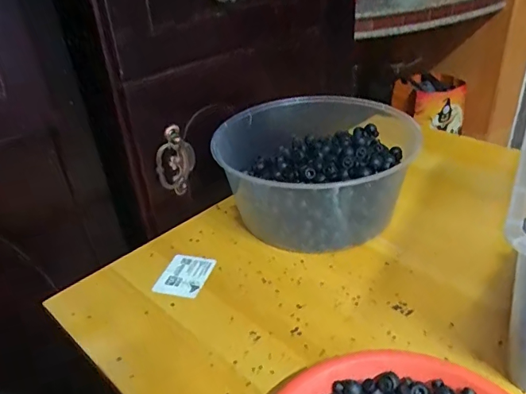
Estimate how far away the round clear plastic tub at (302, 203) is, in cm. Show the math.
Edge pixels: (210, 147), (421, 147)
Actual span ≈ 26.6 cm
Span in the image = 421 - 210 = 211 px
Focal length ≈ 470 px
Distance = focal length * actual span / span in the image = 470 * 26.6 / 211 = 59.3 cm
